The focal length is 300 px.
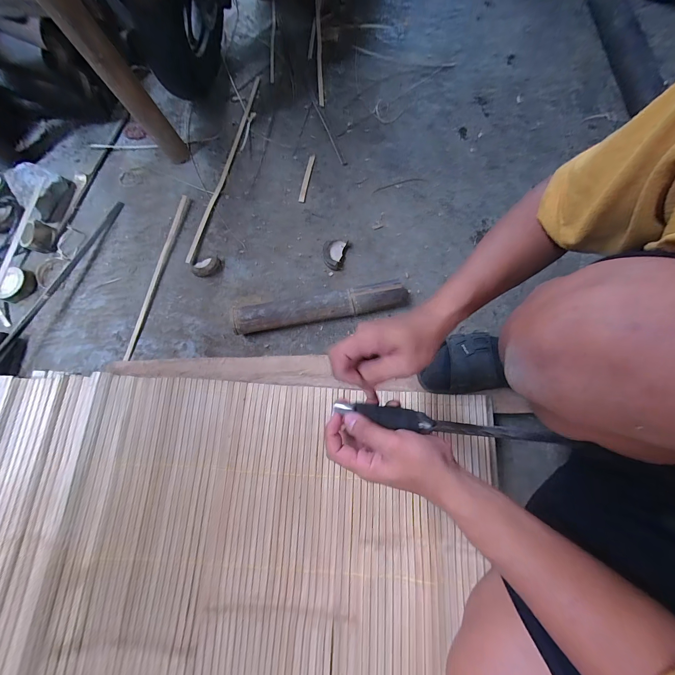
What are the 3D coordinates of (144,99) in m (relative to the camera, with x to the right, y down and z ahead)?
(-0.422, -0.520, 0.662)

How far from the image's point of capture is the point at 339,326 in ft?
2.294

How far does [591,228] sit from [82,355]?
3.051 ft

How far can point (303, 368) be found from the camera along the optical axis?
2.033ft

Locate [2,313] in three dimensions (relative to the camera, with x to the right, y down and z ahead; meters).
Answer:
(-0.777, -0.056, 0.703)

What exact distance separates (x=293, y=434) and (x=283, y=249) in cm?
43.5

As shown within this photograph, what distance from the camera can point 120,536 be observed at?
54.5 cm

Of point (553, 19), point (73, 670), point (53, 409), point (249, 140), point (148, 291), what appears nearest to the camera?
point (73, 670)

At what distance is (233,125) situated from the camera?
2.780 ft

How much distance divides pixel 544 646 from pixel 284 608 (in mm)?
404

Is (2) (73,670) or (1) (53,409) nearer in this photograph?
(2) (73,670)

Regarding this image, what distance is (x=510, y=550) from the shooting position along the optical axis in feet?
0.882

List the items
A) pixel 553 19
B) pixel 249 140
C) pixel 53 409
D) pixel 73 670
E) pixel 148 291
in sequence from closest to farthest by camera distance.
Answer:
pixel 73 670, pixel 53 409, pixel 148 291, pixel 249 140, pixel 553 19

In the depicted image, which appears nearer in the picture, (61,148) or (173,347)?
(173,347)

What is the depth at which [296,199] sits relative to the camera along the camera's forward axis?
0.783 meters

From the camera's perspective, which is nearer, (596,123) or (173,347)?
(173,347)

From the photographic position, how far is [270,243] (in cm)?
74.8

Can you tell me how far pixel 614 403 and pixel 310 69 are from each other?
3.774 feet

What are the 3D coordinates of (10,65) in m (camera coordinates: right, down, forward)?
(-0.753, -0.627, 0.697)

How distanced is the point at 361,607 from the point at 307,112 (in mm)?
1167

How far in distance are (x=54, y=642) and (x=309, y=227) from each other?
0.904 meters

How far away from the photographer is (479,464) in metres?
0.555

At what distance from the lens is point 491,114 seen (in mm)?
847
